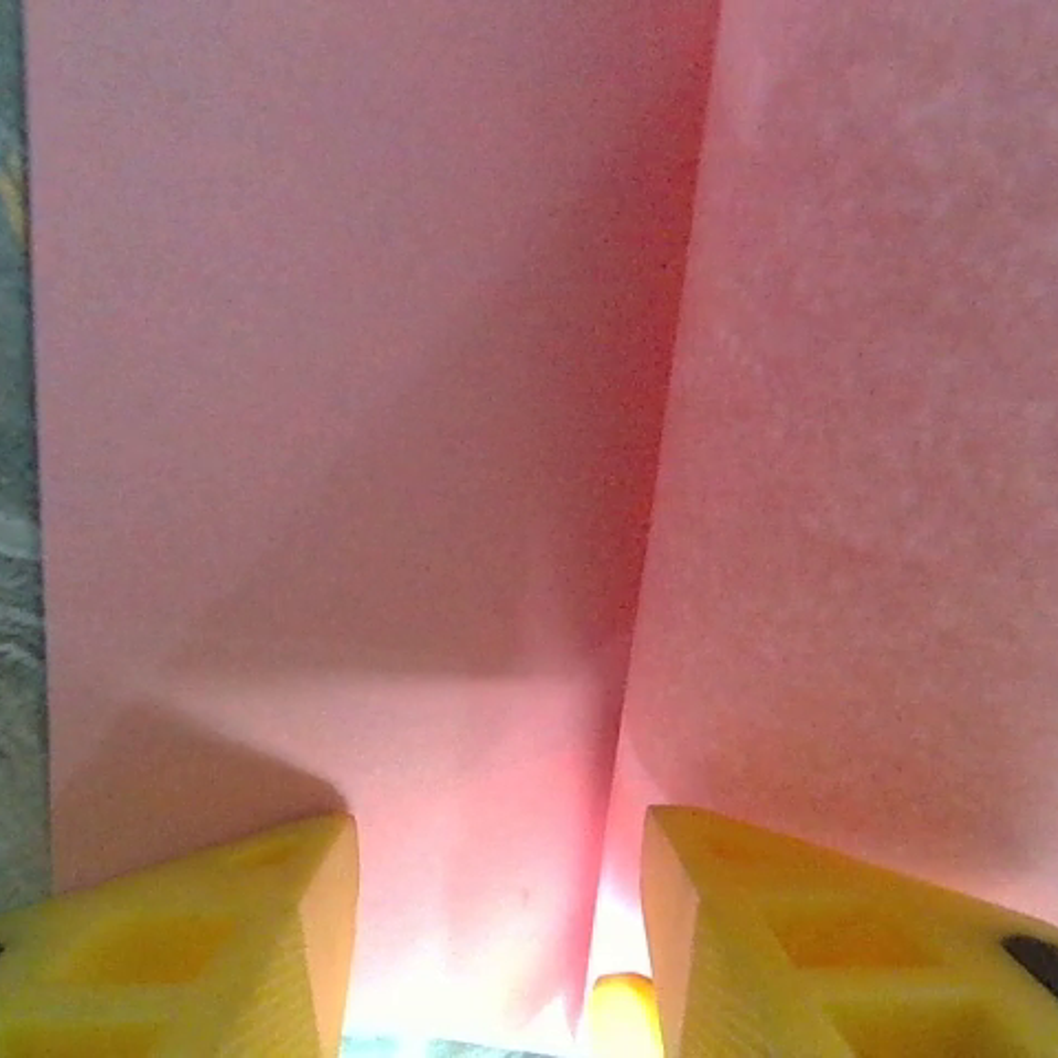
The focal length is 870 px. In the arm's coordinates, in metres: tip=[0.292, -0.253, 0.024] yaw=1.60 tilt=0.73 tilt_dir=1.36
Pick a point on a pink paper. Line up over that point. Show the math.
Pink paper: pixel (360, 247)
Where the gripper would land: (476, 839)
Error right in the image ≈ -0.006 m
Error up in the image ≈ 0.064 m
Image right, in the arm's axes = (cos(yaw), sin(yaw)) = (cos(1.60), sin(1.60)) = (-0.029, 1.000)
Image up, in the arm's axes = (-sin(yaw), cos(yaw)) = (-1.000, -0.029)
Move = error right × image right + error up × image up = -0.006 × (-0.029, 1.000) + 0.064 × (-1.000, -0.029) = (-0.064, -0.008) m
Target = tip + move = (0.292, -0.253) + (-0.064, -0.008) = (0.228, -0.261) m
Length of the move = √((-0.064)² + (-0.008)²) = 0.064 m
Lined up before moving (within 0.02 m)? 0.064 ≥ 0.02, so no
